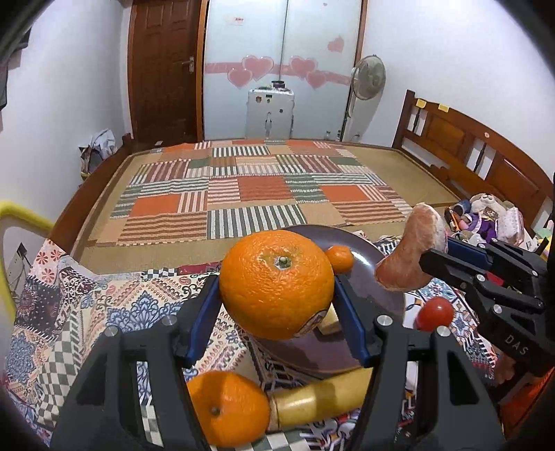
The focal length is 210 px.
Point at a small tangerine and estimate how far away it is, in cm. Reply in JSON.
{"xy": [340, 258], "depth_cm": 23.3}
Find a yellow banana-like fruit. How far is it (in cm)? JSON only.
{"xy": [319, 399], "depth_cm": 11.7}
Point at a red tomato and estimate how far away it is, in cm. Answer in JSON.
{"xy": [435, 314], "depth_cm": 17.1}
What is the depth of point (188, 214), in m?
0.615
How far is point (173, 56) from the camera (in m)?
1.580
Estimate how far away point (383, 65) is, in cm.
126.9
